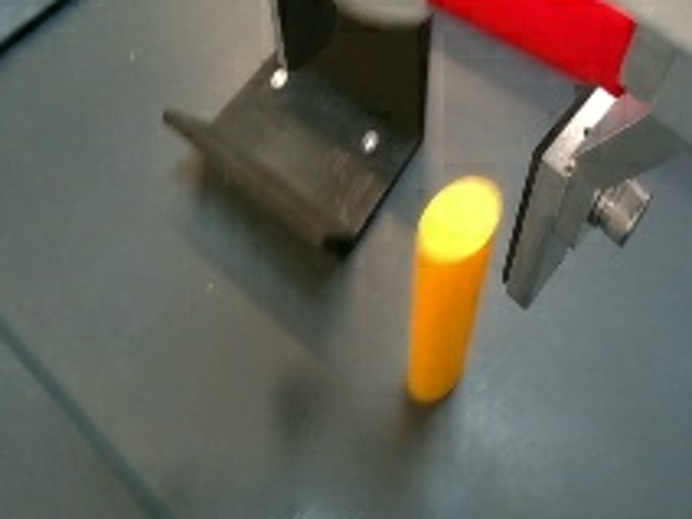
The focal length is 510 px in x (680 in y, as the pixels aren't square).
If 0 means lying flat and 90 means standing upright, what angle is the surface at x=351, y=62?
87 deg
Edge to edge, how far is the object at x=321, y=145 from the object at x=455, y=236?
58 millimetres
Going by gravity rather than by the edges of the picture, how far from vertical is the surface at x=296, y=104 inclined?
88 deg
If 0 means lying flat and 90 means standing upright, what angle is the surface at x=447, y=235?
2 deg
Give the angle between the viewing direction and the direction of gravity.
32 deg
